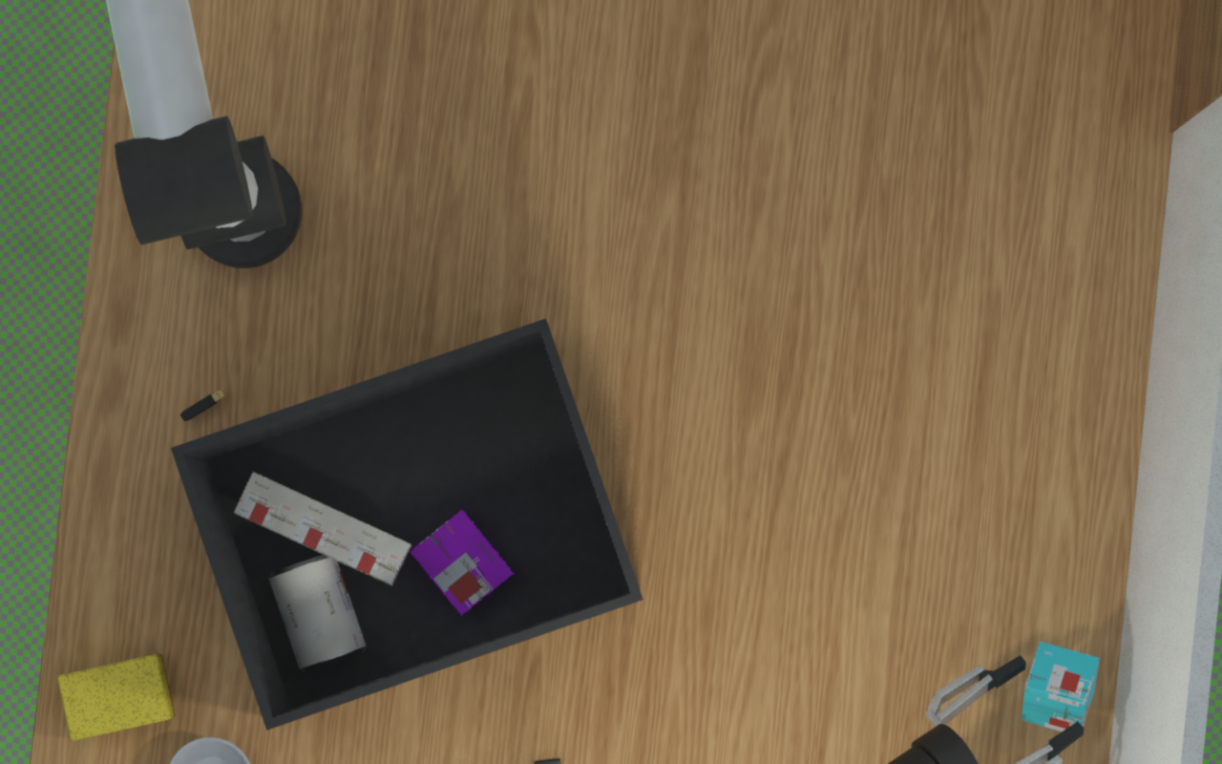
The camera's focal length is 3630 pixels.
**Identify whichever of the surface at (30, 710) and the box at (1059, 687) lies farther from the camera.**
Looks like the surface at (30, 710).

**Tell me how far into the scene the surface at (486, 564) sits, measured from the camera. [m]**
3.84 metres.

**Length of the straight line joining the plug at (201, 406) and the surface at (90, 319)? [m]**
That's roughly 0.15 metres.

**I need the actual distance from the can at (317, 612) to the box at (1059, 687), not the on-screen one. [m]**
About 0.77 metres, straight-line.

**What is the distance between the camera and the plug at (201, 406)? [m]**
It's 3.86 metres away.

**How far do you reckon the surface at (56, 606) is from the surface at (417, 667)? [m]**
Just about 0.43 metres.

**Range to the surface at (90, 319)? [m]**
Around 3.88 metres.

